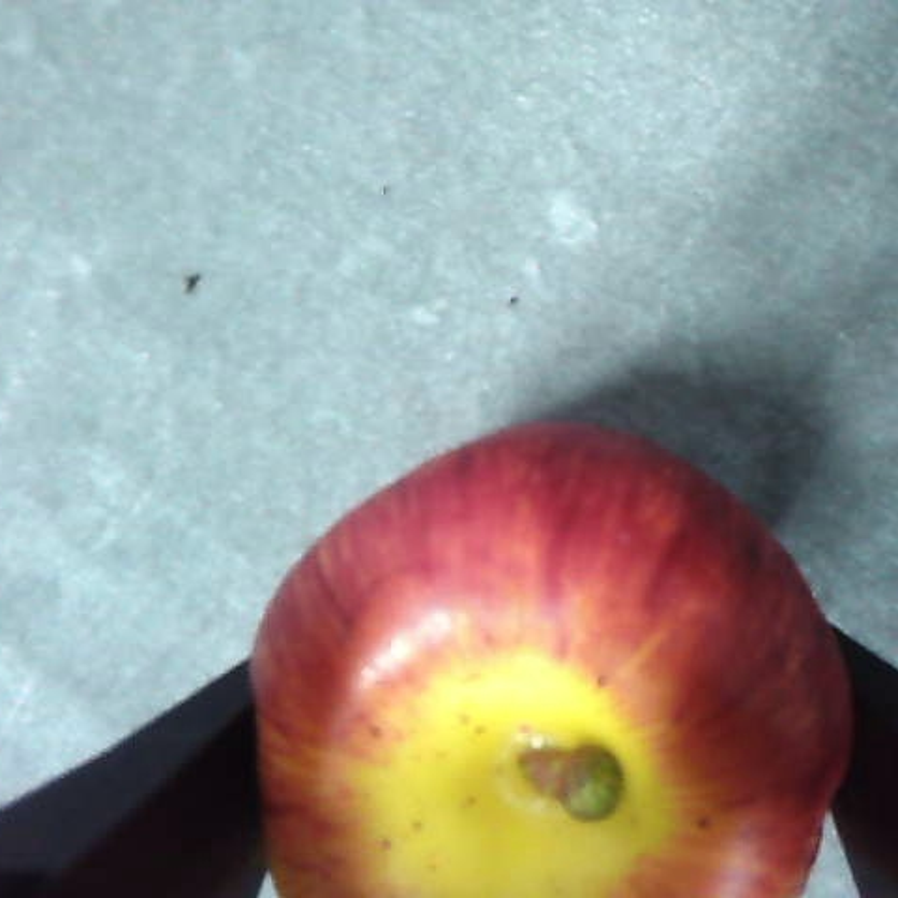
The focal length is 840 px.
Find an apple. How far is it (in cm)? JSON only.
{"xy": [547, 674], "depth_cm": 8.3}
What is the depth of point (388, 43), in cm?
14.8
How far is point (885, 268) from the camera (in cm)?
14.0
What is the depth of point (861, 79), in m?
0.140
